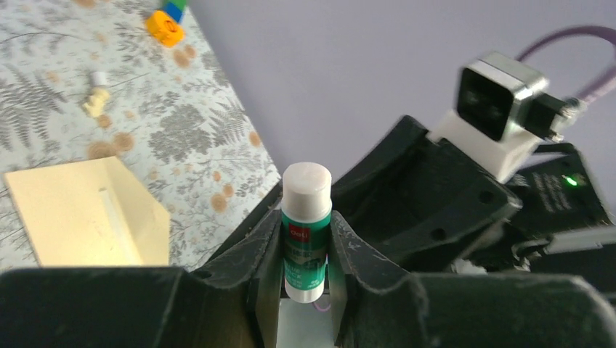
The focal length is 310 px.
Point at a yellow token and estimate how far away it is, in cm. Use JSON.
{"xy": [165, 30], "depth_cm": 58.1}
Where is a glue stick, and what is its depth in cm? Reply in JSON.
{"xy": [306, 177], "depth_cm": 11.2}
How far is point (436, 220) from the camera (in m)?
0.179
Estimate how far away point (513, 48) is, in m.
0.565
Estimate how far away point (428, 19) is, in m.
0.588
